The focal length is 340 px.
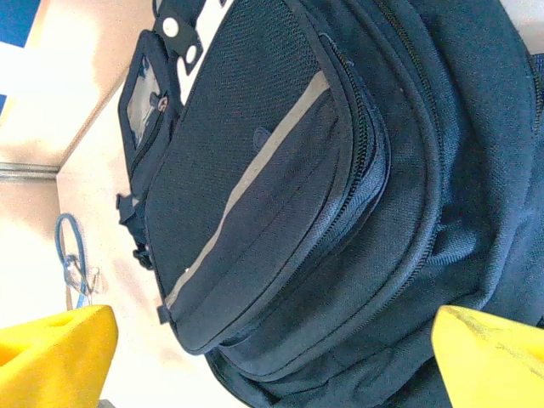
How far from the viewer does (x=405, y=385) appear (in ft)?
0.58

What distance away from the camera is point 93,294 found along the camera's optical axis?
648 millimetres

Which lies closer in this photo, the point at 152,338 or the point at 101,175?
the point at 152,338

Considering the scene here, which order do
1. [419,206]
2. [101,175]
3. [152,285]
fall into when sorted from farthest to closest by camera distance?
[101,175] → [152,285] → [419,206]

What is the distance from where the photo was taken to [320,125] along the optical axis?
5.74 inches

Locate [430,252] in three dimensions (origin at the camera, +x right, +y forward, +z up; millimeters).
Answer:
(70, 145, -21)

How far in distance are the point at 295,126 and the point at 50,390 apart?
0.13 metres

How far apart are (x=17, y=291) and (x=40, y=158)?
300 millimetres

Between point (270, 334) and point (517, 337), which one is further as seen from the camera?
point (270, 334)

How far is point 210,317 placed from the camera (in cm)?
22.2

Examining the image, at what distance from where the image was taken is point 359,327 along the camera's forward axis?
157 millimetres

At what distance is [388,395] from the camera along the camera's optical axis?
175mm

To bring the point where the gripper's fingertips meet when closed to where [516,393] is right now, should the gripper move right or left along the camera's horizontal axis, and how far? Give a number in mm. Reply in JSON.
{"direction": "right", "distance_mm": 46}

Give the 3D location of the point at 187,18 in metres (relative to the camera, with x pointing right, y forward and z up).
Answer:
(-0.067, 0.269, 0.151)

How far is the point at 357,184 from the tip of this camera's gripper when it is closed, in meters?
0.07

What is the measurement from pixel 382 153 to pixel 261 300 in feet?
0.33

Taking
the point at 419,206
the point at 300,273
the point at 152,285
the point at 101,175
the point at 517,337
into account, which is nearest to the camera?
the point at 517,337

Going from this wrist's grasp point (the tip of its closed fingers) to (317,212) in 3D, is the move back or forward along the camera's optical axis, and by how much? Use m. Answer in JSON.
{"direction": "forward", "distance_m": 0.052}

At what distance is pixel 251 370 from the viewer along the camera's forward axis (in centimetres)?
22.6

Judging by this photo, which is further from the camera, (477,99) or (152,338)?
(152,338)

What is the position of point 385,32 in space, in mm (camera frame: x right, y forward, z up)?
(51, 146, 76)

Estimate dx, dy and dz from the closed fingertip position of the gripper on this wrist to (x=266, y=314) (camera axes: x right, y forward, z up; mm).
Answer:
(-4, 107, -33)

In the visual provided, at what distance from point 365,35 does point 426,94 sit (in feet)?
0.13

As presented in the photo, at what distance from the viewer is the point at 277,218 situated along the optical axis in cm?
16.7

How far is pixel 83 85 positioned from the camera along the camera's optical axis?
589 millimetres

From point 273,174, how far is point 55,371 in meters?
0.12

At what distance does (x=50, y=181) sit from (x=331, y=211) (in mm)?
905
